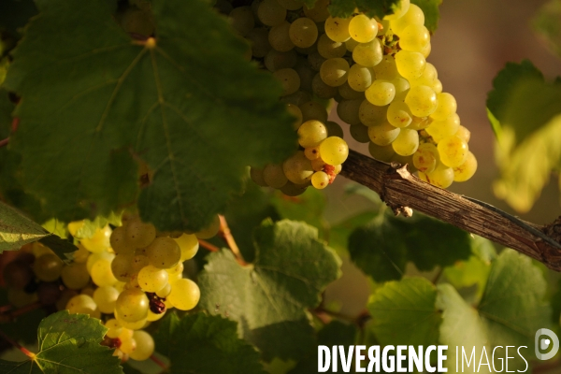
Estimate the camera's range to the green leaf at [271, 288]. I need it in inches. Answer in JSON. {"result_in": 16.2}
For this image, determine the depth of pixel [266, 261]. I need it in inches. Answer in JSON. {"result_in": 16.3}
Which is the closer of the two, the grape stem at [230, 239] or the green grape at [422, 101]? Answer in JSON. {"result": "green grape"}
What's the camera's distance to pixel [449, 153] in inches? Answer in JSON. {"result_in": 14.0}
